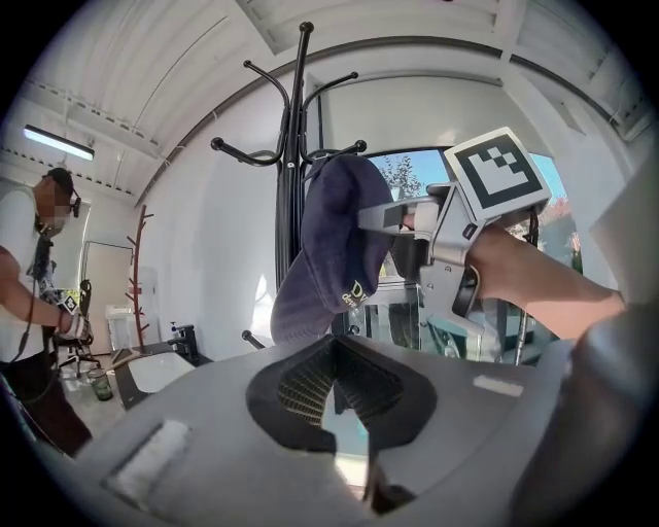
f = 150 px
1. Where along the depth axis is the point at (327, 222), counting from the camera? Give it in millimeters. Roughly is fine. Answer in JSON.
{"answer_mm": 154}
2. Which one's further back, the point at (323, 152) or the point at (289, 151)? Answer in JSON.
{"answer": "point at (323, 152)"}
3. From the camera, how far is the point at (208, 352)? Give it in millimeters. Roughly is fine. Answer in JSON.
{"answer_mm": 599}
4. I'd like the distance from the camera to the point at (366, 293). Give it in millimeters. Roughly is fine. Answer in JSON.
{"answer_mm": 182}
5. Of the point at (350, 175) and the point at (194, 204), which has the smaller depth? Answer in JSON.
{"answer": "point at (350, 175)"}
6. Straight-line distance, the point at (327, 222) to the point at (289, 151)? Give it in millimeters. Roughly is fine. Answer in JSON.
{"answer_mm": 180}
